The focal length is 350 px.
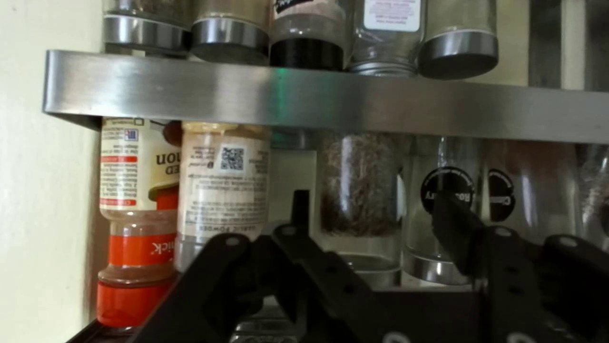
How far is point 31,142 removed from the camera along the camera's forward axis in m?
0.194

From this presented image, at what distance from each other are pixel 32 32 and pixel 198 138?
0.128m

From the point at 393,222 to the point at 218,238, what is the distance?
0.084m

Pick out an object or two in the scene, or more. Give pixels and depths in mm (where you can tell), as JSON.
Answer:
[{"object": "clear spice bottle", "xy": [361, 186]}, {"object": "rosemary jar", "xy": [427, 228]}, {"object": "garlic powder bottle", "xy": [223, 186], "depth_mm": 157}]

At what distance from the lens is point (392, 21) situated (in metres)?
0.188

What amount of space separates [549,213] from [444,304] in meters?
0.134

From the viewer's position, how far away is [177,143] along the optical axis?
0.586 feet

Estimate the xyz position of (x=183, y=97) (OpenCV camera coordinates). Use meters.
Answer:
(-0.050, -0.030, 0.141)

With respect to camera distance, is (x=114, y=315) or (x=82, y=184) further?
(x=82, y=184)

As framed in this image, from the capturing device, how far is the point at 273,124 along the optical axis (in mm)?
146

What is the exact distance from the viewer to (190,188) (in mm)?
159

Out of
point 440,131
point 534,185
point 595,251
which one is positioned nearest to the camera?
point 595,251

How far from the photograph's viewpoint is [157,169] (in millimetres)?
172

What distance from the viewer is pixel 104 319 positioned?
17.1cm

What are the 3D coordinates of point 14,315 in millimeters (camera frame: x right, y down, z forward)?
(-160, 78, 192)

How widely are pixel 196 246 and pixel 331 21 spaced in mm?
137

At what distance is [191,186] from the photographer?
159 mm

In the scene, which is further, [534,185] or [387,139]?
[534,185]
